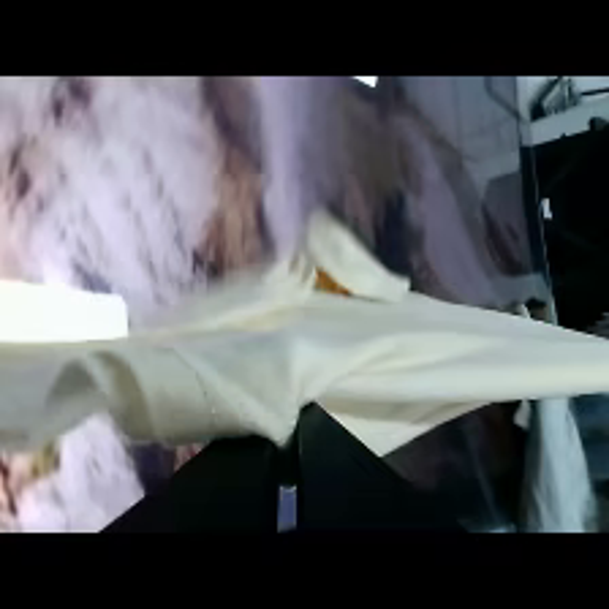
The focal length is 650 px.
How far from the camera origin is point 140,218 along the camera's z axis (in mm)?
520

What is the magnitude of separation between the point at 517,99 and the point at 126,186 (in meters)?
0.847

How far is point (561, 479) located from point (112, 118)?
0.801m

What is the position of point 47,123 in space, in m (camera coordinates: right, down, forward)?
(-0.172, -0.140, 0.476)

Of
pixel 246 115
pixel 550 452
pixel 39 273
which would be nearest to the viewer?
pixel 39 273

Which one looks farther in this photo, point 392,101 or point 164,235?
point 392,101

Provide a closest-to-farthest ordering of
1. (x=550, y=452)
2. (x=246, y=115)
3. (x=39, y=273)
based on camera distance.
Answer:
(x=39, y=273), (x=246, y=115), (x=550, y=452)

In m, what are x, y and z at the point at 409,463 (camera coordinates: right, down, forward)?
(0.152, 0.180, 0.793)

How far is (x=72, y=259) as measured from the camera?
0.472 m

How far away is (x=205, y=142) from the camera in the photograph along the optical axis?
58.6cm

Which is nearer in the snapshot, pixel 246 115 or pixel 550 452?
pixel 246 115

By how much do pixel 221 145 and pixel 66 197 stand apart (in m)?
0.173

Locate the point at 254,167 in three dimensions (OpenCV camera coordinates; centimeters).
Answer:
(-2.8, -14.2, 62.5)

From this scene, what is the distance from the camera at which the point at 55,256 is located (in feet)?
1.521

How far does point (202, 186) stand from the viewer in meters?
0.573

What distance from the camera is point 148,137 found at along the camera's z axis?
1.771 feet

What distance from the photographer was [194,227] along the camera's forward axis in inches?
21.97

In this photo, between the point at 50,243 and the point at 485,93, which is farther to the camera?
the point at 485,93

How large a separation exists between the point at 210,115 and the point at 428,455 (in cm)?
49.2

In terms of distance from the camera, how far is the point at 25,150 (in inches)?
18.12

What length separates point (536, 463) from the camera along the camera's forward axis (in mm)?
945

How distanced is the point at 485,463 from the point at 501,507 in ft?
0.234

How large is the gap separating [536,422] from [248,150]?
24.19 inches
